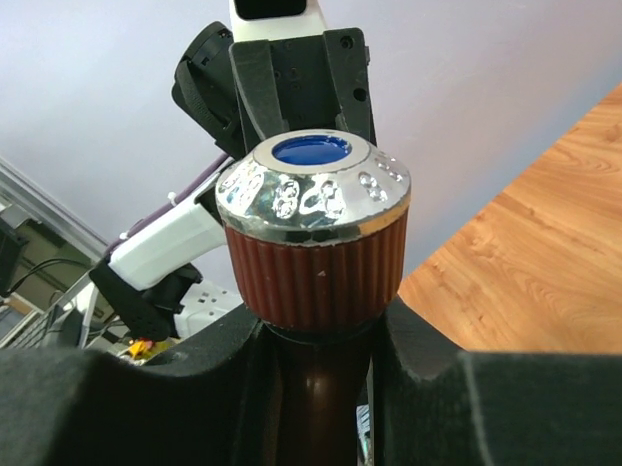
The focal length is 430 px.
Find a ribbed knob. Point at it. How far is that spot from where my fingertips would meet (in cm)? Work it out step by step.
Where the fingertips would meet: pixel (330, 280), depth ≈ 14.9 cm
Ribbed knob: pixel (315, 195), depth ≈ 7.2 cm
Forward = object depth − fingertip depth = 7.2 − 14.9 = -7.7 cm
Right of the fingertips ≈ 0.0 cm
Down from the fingertips ≈ -2.4 cm
Straight-line distance = √(forward² + right² + down²) = √((-7.7)² + 0.0² + (-2.4)²) = 8.1 cm
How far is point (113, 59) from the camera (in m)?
0.654
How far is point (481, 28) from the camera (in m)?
0.724
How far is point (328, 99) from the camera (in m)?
0.242
